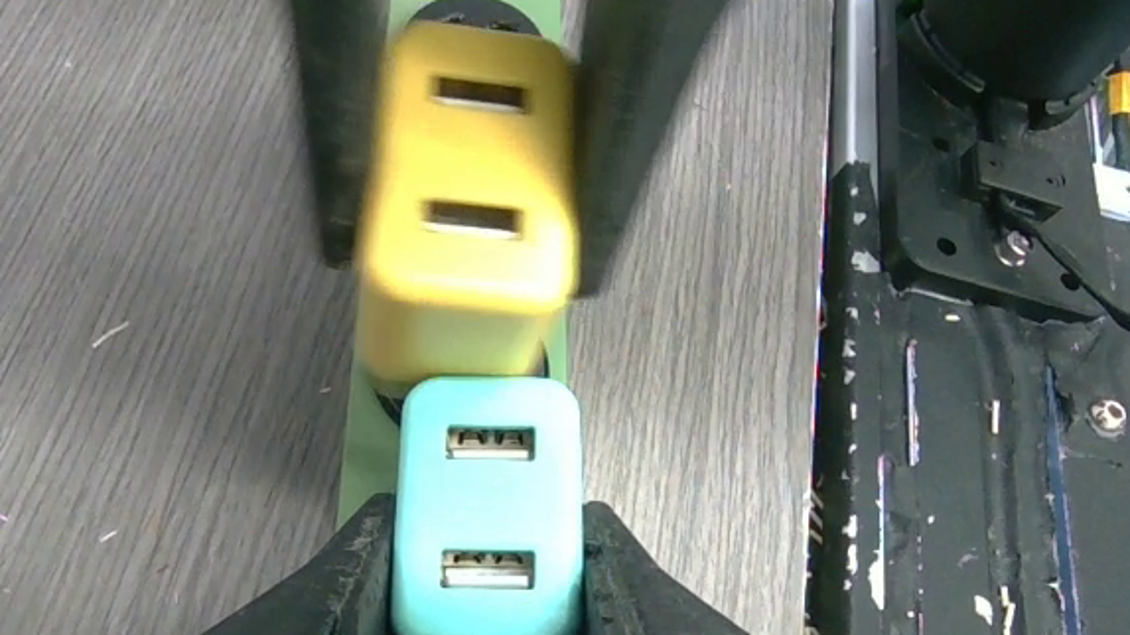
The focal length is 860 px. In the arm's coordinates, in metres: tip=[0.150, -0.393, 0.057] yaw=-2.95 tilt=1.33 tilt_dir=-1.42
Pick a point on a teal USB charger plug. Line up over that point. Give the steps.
Teal USB charger plug: pixel (488, 529)
Where the gripper would land: (482, 520)
Error right in the image: about -0.003 m
Error up in the image: about -0.013 m
Image right, in the arm's axes = (cos(yaw), sin(yaw)) = (cos(-2.95), sin(-2.95)) = (-0.982, -0.190)
Image up, in the arm's axes = (-sin(yaw), cos(yaw)) = (0.190, -0.982)
Move = error right * image right + error up * image up = -0.003 * (-0.982, -0.190) + (-0.013) * (0.190, -0.982) = (0.000, 0.013) m
New position = tip + move = (0.150, -0.393) + (0.000, 0.013) = (0.150, -0.380) m
Length of the move = sqrt(0.000^2 + 0.013^2) = 0.013 m
Already lined up (within 0.02 m)? 0.013 < 0.02, so yes
